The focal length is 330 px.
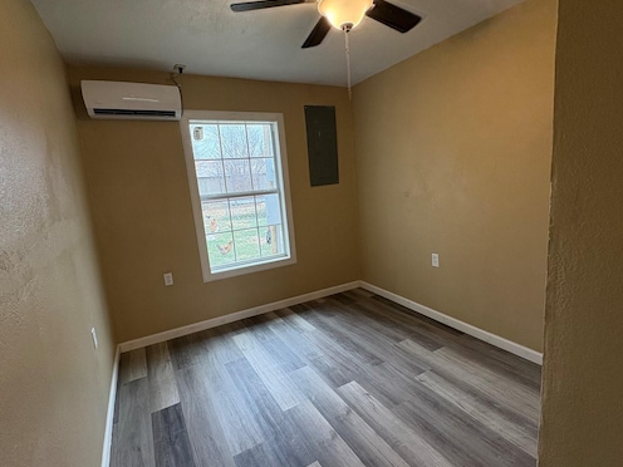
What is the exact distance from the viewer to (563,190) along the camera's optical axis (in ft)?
2.34

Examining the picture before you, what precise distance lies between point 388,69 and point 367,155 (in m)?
0.82

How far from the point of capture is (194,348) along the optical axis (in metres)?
2.80

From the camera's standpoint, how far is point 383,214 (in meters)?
3.38

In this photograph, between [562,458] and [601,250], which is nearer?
[601,250]

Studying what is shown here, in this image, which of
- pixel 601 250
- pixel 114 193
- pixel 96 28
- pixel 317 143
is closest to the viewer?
pixel 601 250

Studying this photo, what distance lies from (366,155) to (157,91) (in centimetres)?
197

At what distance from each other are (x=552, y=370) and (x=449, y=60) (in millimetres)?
2337

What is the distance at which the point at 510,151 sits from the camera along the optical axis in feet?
7.07

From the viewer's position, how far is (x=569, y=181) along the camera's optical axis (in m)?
0.70

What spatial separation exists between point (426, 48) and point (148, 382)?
127 inches

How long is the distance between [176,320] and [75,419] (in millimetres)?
1784

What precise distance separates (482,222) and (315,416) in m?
1.75

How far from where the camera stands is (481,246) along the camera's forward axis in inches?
96.7

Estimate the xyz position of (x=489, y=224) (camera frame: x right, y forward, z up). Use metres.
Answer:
(1.29, 2.37, 0.07)

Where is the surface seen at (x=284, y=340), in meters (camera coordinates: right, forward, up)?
(-0.22, 2.80, -0.90)

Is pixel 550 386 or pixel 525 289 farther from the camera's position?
pixel 525 289

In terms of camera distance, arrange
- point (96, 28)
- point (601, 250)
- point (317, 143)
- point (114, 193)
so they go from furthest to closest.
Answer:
point (317, 143) > point (114, 193) > point (96, 28) > point (601, 250)

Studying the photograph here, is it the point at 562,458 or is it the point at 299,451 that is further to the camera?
the point at 299,451

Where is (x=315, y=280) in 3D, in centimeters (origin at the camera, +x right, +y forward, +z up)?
(6, 367, -52)

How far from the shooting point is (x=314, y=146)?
3.44 m

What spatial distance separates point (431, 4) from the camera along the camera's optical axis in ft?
6.32

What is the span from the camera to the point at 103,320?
2322 mm
